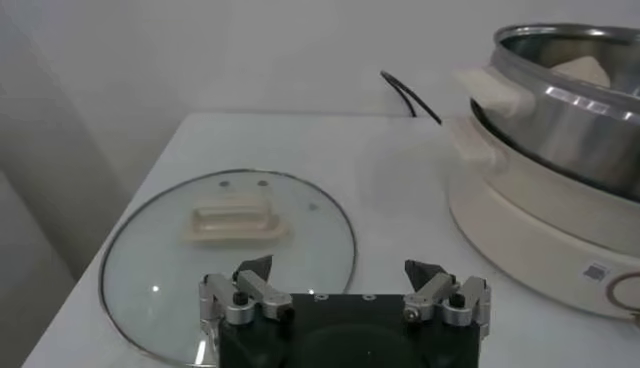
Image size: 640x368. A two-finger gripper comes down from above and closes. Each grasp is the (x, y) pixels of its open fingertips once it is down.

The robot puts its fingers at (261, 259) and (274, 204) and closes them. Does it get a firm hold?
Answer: Yes

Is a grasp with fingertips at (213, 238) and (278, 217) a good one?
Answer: No

